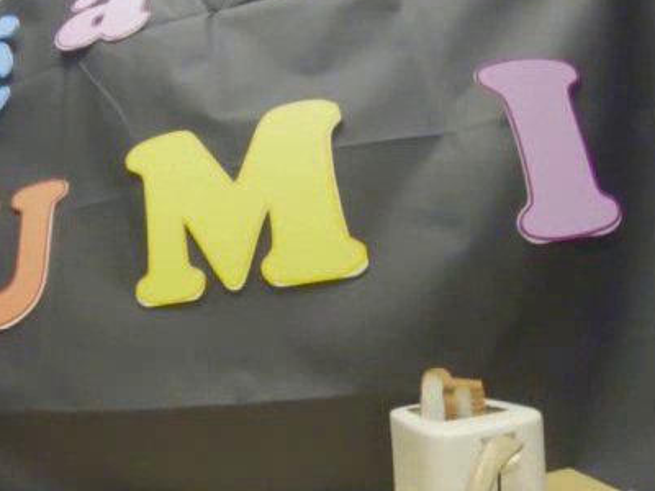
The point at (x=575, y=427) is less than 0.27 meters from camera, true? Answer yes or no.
No.
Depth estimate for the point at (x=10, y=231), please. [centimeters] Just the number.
88.8
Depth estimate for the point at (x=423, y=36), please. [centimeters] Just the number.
83.4
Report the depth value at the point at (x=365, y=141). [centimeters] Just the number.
78.3
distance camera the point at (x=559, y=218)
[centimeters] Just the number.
67.9
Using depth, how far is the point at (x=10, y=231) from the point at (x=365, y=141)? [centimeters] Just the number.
66.0
